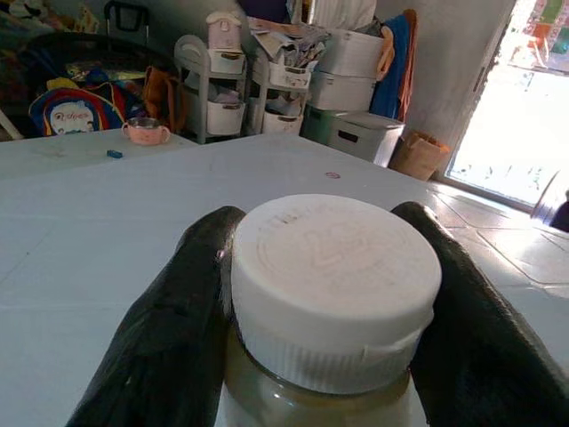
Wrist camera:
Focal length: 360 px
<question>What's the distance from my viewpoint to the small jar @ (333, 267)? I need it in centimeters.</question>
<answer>Around 6.2 cm.</answer>
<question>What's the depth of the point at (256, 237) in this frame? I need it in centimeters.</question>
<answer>Around 6.7 cm.</answer>
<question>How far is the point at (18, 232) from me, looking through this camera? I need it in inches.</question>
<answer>Around 11.6 in.</answer>
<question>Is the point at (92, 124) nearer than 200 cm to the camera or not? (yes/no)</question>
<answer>Yes.</answer>
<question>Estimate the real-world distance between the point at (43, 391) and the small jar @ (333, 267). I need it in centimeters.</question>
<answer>Around 20.1 cm.</answer>
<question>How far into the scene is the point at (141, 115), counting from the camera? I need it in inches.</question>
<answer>Around 56.3 in.</answer>
